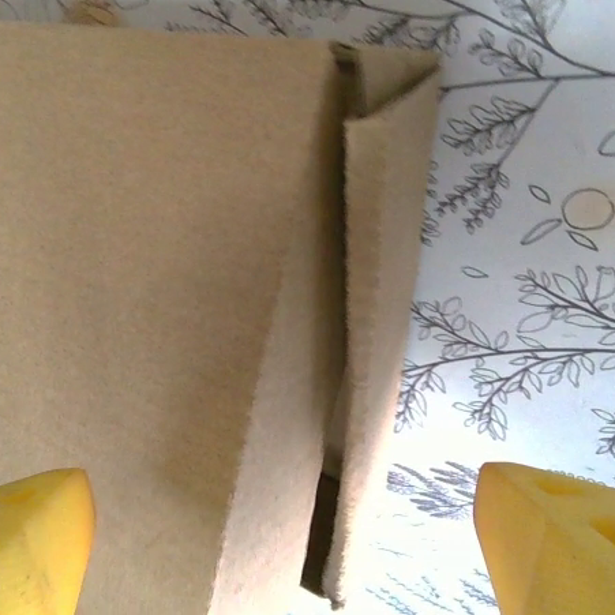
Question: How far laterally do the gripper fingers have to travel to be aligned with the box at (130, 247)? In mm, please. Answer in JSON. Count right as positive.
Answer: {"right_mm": -30}

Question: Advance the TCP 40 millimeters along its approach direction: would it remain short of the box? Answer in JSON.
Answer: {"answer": false}

